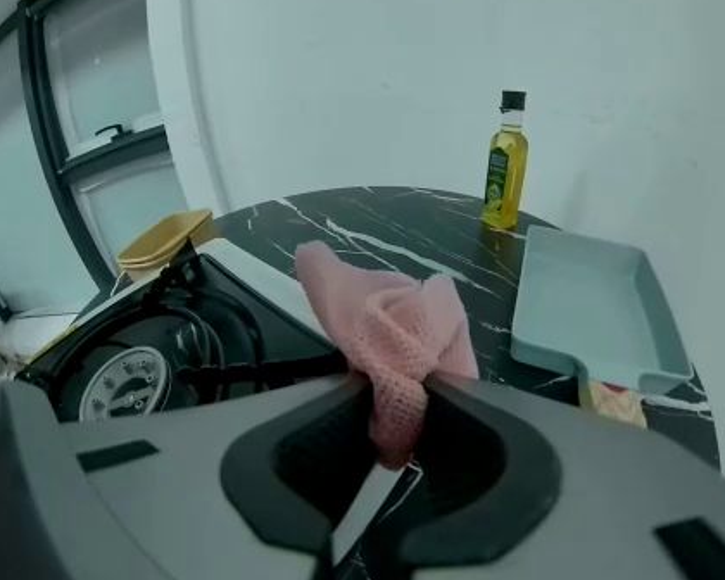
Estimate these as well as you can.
The pink cloth at (384, 320) closer than the pale blue tray at (596, 294)?
A) Yes B) No
A)
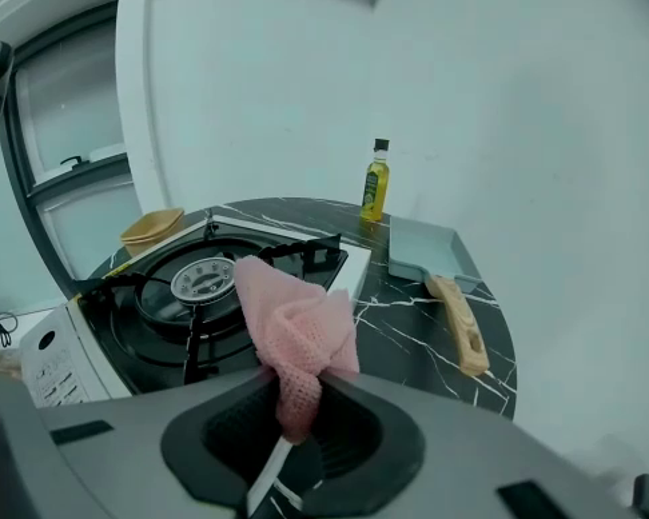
The small bottle at (375, 180) closer than the surface at (297, 91)?
A) No B) Yes
B)
